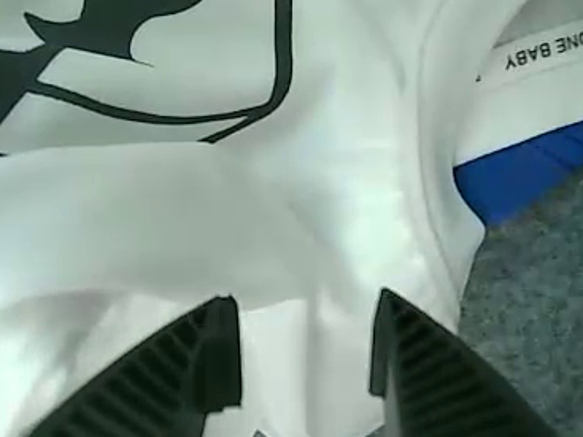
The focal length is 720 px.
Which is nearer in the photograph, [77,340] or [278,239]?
[77,340]

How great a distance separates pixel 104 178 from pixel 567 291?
0.15m

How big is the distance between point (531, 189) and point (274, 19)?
8.4 cm

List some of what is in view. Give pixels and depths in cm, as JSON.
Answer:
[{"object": "blue cloth", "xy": [539, 167], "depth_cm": 19.6}]

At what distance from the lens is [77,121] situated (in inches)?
6.02

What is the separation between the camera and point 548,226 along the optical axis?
21.5 cm

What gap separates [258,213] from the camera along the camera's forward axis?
164mm

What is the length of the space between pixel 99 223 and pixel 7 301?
0.02 meters

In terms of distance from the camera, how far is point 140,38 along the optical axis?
0.18 meters

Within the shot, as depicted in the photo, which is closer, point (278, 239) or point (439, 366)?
point (439, 366)

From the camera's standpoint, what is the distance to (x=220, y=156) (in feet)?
0.53

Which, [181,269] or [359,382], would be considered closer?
[181,269]

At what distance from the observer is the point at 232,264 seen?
149 mm

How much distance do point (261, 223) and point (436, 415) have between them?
7.4 cm

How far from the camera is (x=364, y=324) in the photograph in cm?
18.0

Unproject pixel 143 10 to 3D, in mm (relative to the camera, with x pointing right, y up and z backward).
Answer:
(-37, 52, -177)

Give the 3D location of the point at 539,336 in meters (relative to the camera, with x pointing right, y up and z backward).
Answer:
(0.077, -0.037, -0.226)

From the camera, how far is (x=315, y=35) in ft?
0.60
